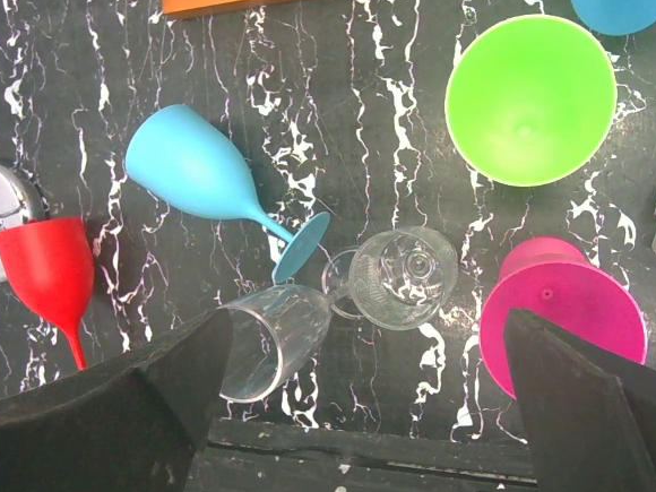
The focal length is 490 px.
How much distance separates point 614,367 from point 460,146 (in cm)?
18.0

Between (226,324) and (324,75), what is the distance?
1.150ft

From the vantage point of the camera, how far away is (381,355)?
1.499 ft

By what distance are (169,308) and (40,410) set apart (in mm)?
483

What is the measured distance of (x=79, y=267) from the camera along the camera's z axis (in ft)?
1.719

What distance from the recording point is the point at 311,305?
1.373 ft

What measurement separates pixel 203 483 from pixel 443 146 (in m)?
0.443

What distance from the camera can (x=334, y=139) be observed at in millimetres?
452

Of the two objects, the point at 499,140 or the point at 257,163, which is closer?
the point at 499,140

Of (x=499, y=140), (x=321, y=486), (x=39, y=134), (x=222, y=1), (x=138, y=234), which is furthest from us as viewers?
(x=39, y=134)

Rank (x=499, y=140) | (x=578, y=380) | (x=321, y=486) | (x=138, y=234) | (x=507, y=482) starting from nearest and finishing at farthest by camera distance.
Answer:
1. (x=578, y=380)
2. (x=499, y=140)
3. (x=507, y=482)
4. (x=321, y=486)
5. (x=138, y=234)

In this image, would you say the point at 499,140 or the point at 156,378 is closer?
the point at 156,378

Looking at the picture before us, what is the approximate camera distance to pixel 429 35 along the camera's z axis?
411mm

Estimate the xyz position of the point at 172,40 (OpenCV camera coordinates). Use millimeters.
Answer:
(-152, -204, 503)

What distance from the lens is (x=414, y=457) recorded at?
457mm

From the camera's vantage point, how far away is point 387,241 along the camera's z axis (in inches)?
13.36

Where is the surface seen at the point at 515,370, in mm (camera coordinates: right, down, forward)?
(52, 35, 132)

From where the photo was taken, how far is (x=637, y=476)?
0.230ft

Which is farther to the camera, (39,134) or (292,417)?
(39,134)

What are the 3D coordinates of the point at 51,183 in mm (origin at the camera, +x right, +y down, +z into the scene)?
(-309, -70, 580)

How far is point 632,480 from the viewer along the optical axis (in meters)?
0.072

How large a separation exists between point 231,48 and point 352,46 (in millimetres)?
122

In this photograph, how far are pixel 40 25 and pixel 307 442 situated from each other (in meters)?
0.530
